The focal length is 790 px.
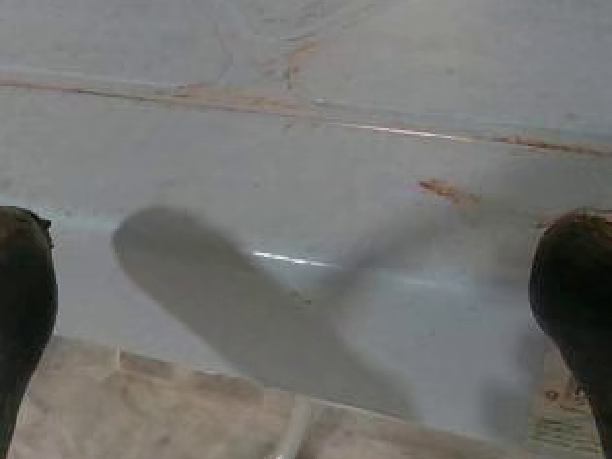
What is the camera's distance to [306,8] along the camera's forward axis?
16.5cm

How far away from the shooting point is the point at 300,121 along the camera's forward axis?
0.142m

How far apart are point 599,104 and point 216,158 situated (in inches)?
2.60

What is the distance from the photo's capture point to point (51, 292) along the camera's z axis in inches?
4.54

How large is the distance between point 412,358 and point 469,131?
0.128 ft

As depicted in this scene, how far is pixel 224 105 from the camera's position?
14.6 cm

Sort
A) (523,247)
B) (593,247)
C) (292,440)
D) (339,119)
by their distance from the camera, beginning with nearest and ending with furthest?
1. (593,247)
2. (523,247)
3. (339,119)
4. (292,440)

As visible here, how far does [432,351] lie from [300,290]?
0.023 m

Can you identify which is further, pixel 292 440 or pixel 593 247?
pixel 292 440

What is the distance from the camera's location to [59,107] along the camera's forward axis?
14.8 cm

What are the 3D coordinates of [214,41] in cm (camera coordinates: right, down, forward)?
(-1.9, -3.8, 16.1)

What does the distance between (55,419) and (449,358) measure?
0.943 metres

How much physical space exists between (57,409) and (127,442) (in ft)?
0.357

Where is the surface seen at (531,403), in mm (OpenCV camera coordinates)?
(34, 26, 124)

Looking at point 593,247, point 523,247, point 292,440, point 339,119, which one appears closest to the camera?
point 593,247

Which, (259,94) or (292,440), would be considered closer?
(259,94)

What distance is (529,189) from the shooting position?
0.124 m

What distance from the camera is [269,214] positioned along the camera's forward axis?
12.8 centimetres

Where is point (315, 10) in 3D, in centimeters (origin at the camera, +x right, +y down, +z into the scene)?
(0.2, -4.5, 16.4)

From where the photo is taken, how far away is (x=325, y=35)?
6.23 inches

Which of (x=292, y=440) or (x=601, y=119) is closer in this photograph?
(x=601, y=119)

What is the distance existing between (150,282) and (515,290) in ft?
0.196

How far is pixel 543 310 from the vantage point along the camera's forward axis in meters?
0.107
